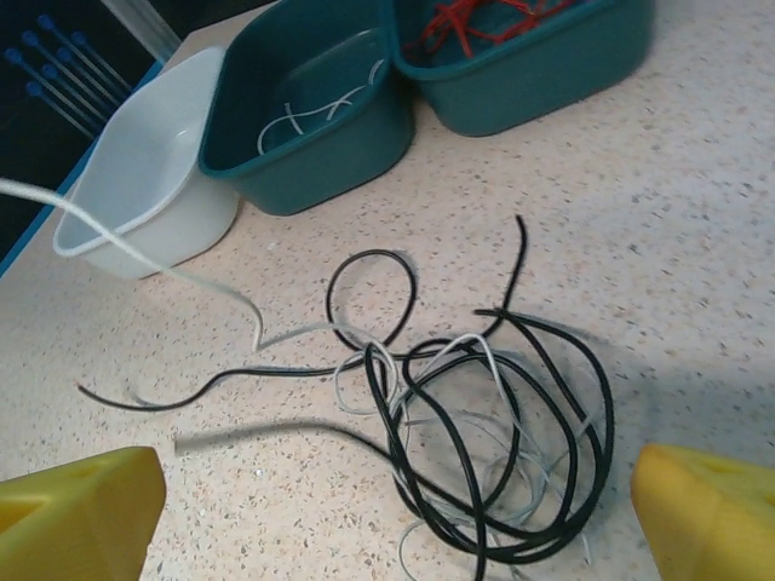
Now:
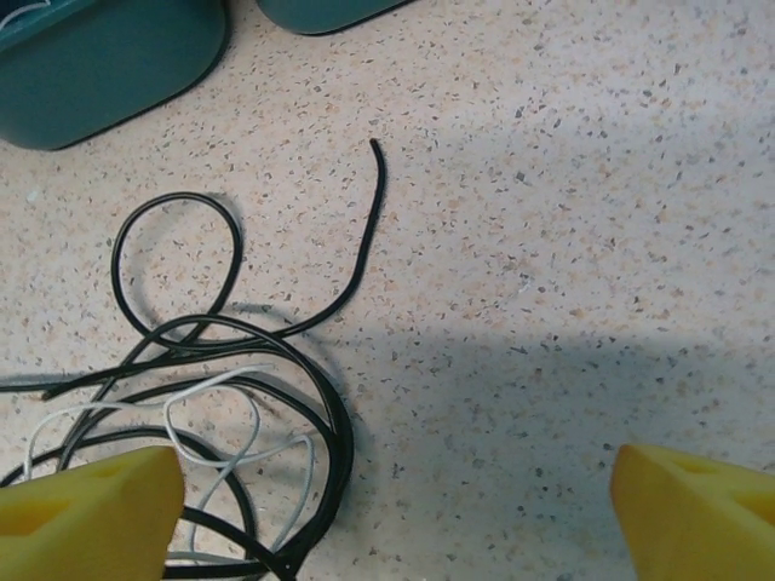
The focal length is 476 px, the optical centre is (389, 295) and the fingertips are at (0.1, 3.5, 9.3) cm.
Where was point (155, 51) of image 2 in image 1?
[365, 151]
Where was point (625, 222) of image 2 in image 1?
[718, 286]
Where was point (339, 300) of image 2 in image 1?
[488, 331]
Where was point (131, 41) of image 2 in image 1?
[352, 146]
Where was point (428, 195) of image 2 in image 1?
[558, 259]
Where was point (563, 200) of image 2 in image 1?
[667, 267]
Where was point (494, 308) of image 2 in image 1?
[605, 344]
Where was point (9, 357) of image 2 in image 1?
[253, 353]
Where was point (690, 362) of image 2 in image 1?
[765, 397]
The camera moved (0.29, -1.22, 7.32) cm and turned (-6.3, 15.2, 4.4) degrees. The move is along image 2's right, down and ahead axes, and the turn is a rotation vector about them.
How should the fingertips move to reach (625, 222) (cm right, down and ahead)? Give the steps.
Same point in image 1: (718, 286)
Lens distortion: small
Without the rotation = (718, 286) rotated by (6.3, -15.2, -4.4) degrees = (556, 220)
Shift in x = 556 - 625 = -69 px
Pixels from centre = 556 - 389 = 167 px
Depth = (focal length · move right - pixels from centre · move ahead) / shift = (476 · 0.29 - 167 · 7.32) / (-69) = (138.04 - 1222.44) / (-69) = -1084.4 / (-69) = 15.7 cm
Right of the camera = (x - centre x) · depth / focal length = (625 - 389) · 15.7 / 476 = 7.8 cm
Down from the camera = (y - centre y) · depth / focal length = (222 - 295) · 15.7 / 476 = -2.4 cm
Offset = (right, down, depth) - fingertips = (7.8, -2.4, 15.7) - (0.1, 3.5, 9.3) = (7.7, -5.9, 6.4) cm
Would closing now pinch that exact spot? no
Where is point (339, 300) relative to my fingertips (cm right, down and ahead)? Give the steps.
Same point in image 1: (488, 331)
Lens distortion: small
Without the rotation = (488, 331) rotated by (6.3, -15.2, -4.4) degrees = (361, 275)
Shift in y = 275 - 300 = -25 px
Pixels from centre = 275 - 295 = -20 px
Depth = (focal length · move down - pixels from centre · move ahead) / shift = (476 · (-1.22) - (-20) · 7.32) / (-25) = (-580.72 - (-146.4)) / (-25) = -434.32 / (-25) = 17.4 cm
Right of the camera = (x - centre x) · depth / focal length = (339 - 389) · 17.4 / 476 = -1.8 cm
Down from the camera = (y - centre y) · depth / focal length = (300 - 295) · 17.4 / 476 = 0.2 cm
Offset = (right, down, depth) - fingertips = (-1.8, 0.2, 17.4) - (0.1, 3.5, 9.3) = (-1.9, -3.3, 8.1) cm
Would closing now pinch that exact spot? no
